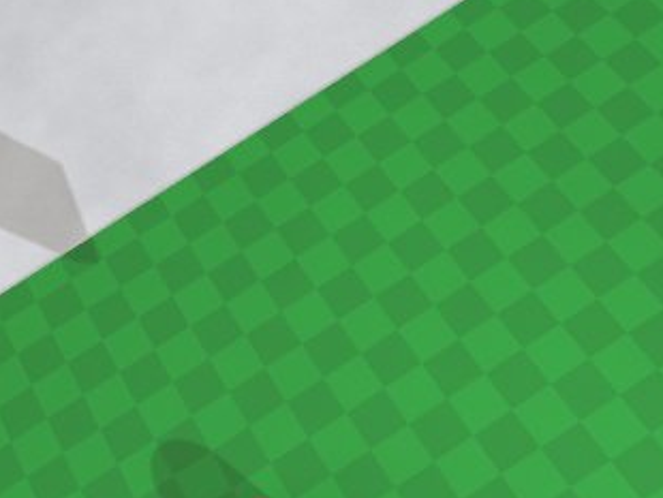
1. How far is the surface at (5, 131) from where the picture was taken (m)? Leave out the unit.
0.271
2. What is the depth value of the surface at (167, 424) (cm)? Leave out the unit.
21.9
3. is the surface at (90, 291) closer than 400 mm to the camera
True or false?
true
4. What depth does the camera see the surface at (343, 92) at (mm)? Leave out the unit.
252
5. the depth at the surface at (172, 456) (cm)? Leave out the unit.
21.5
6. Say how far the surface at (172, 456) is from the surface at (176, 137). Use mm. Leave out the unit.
90
